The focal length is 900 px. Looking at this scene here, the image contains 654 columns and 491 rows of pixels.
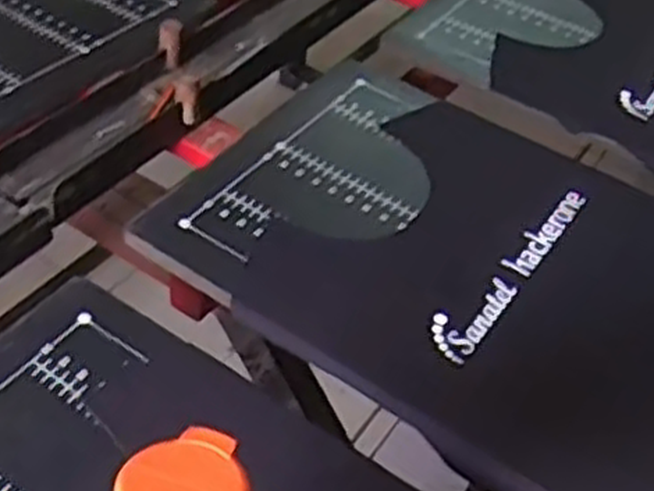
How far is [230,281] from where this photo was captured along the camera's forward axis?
81.0 centimetres

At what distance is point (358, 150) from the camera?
1015 mm

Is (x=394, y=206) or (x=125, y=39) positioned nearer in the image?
(x=394, y=206)

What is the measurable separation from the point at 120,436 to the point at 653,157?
0.70 m

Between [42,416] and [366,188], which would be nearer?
[42,416]

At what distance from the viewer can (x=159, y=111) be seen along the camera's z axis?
0.97 meters

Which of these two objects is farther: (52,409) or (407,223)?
(407,223)

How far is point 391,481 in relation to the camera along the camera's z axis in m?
0.68

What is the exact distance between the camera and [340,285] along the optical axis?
2.784ft

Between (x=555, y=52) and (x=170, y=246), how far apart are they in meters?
0.62

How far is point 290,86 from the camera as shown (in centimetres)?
262.8

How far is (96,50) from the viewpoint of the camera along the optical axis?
103.2 centimetres

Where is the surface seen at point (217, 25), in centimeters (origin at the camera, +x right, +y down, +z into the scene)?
(-13.3, -26.7, 109.3)

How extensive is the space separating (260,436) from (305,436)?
0.04 meters

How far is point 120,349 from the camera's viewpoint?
732 millimetres

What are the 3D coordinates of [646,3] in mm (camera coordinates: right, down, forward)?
(444, -339, 1323)

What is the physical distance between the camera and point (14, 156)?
912 mm

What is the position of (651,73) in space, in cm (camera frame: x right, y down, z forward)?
(41.1, -22.0, 120.2)

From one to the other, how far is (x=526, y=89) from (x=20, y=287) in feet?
3.98

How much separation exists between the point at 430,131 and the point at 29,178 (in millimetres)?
446

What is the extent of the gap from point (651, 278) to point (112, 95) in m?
0.61

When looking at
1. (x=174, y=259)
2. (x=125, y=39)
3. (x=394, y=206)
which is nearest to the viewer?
(x=174, y=259)

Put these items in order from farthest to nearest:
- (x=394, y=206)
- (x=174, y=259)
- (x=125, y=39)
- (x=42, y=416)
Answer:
(x=125, y=39), (x=394, y=206), (x=174, y=259), (x=42, y=416)
